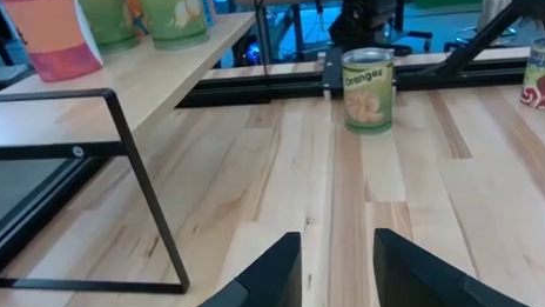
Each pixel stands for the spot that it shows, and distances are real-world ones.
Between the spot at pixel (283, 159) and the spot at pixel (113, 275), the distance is 23.8 cm.
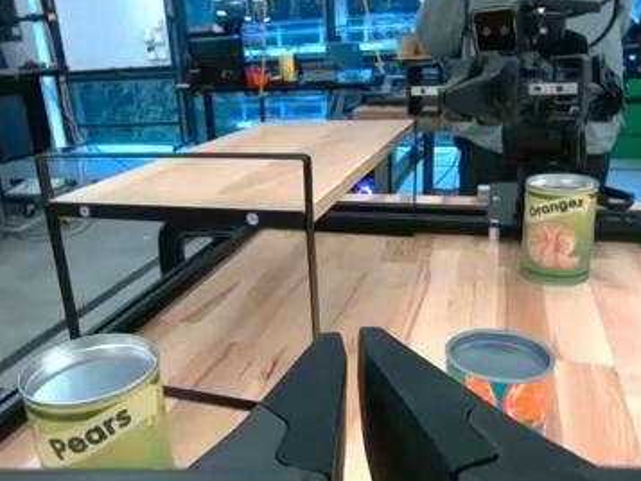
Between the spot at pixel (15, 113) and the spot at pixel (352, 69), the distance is 230.2 cm.
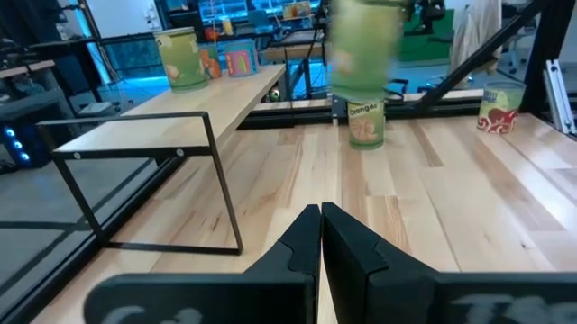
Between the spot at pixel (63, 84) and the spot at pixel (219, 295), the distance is 431.3 cm.
